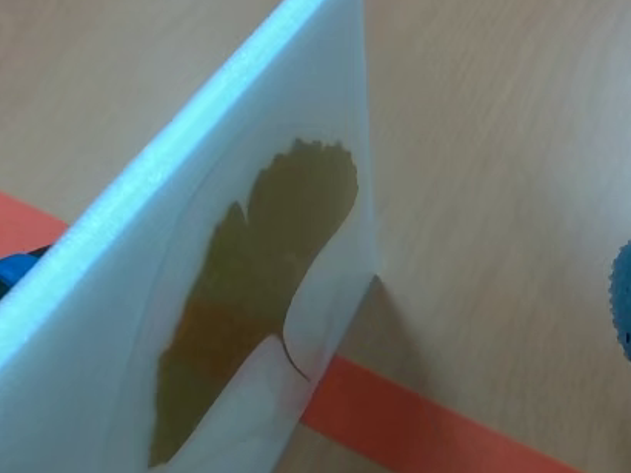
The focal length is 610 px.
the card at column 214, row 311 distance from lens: 9 cm
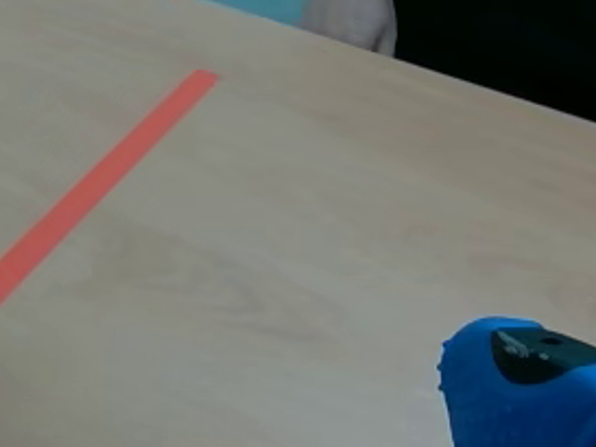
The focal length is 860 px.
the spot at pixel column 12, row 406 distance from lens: 38 cm
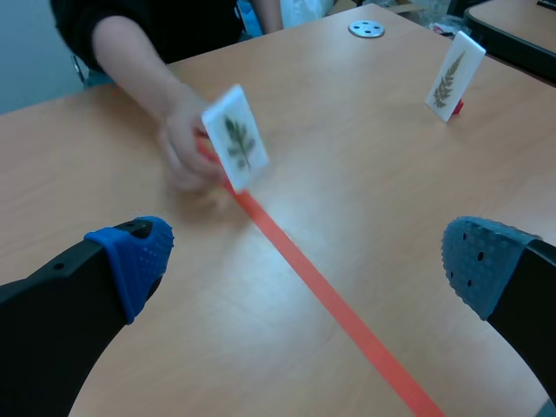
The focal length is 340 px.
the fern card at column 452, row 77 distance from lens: 50 cm
